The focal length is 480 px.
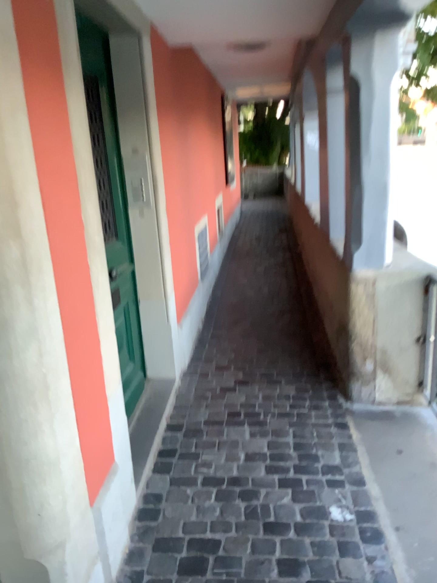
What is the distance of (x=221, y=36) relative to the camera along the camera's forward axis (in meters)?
3.02

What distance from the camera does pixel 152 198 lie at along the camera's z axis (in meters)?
2.70

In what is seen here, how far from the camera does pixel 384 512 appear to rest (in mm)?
1872

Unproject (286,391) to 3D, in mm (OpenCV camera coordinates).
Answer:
(408, 628, 2838)

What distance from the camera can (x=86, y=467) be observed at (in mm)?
1471

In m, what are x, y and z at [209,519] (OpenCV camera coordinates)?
(-0.03, 0.91, 1.87)

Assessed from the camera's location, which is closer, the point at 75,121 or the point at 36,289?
the point at 36,289

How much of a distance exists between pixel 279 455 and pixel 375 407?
0.70 m

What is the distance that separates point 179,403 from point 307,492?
98 cm

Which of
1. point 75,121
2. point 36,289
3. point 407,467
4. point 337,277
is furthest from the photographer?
point 337,277

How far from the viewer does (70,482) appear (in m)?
1.35

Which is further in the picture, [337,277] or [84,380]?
[337,277]

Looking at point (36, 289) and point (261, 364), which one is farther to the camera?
point (261, 364)

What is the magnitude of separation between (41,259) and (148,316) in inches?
61.3

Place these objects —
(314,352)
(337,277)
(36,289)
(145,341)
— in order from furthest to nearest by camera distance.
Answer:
1. (314,352)
2. (337,277)
3. (145,341)
4. (36,289)

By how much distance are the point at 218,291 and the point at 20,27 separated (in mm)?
3725

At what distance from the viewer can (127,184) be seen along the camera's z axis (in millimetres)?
2643

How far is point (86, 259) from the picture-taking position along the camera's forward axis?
5.15ft

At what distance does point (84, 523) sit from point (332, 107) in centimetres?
279

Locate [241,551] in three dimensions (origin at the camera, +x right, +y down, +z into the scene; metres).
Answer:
(0.08, 0.94, 1.71)

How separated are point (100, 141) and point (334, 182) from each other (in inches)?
67.2

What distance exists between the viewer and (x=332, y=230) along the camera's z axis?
3.25 meters

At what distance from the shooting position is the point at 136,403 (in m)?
2.57
